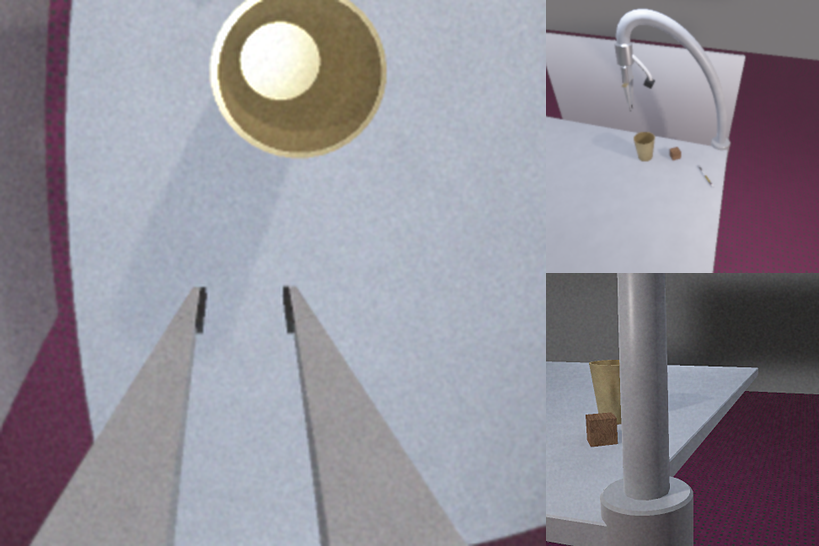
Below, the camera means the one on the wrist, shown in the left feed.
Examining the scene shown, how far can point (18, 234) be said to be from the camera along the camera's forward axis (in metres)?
0.932

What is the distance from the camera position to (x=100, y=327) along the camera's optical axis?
400 millimetres

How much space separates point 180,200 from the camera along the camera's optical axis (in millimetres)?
341

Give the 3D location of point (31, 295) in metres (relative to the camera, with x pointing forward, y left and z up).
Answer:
(1.048, 0.642, -0.074)

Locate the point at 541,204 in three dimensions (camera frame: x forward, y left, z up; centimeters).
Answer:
(37.0, -26.2, 6.0)

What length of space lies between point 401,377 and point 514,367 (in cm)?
15.9

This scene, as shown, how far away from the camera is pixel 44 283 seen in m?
1.146

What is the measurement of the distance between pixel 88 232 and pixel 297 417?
302 mm

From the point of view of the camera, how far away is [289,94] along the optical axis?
30.1 centimetres

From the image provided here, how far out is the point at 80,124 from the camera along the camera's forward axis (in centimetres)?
30.1

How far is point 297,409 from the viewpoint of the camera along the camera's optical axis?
1.560ft

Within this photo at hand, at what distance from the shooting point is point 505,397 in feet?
1.677

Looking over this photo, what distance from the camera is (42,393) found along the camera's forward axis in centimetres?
146.9

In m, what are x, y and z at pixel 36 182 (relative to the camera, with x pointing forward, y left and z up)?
(0.999, 0.608, 0.224)
